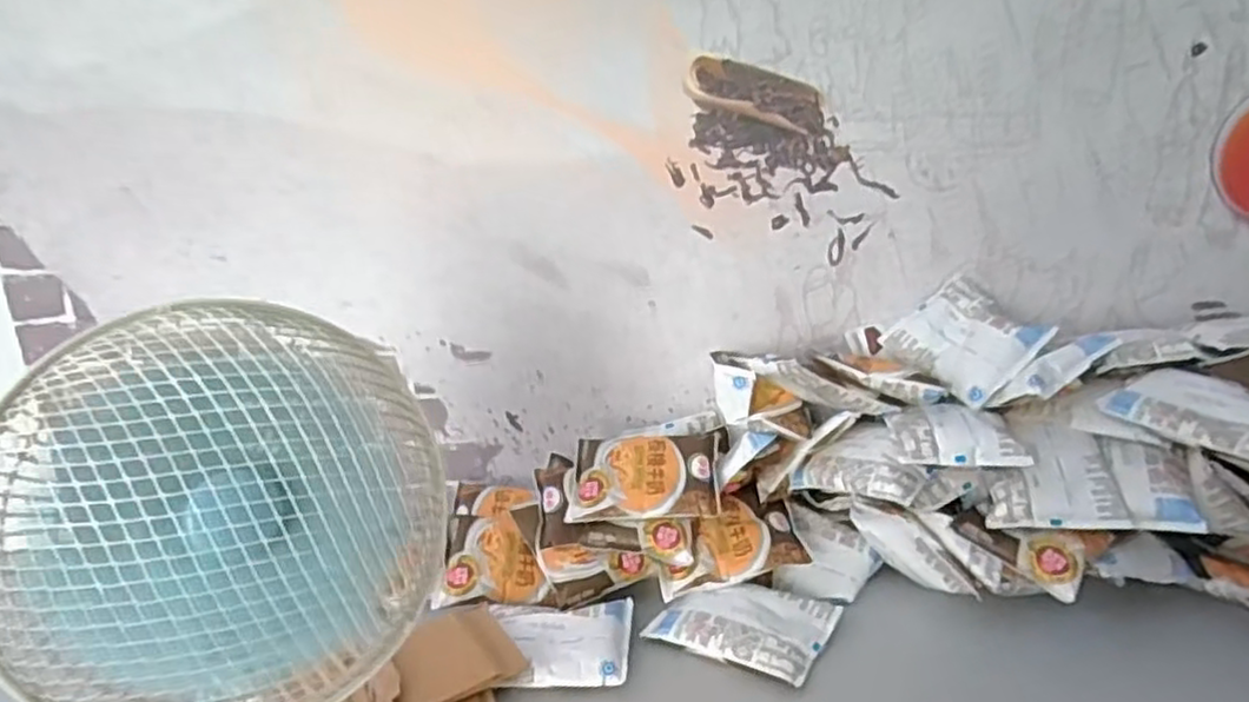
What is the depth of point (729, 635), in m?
0.655
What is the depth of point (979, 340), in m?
0.724
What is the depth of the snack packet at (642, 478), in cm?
72.8
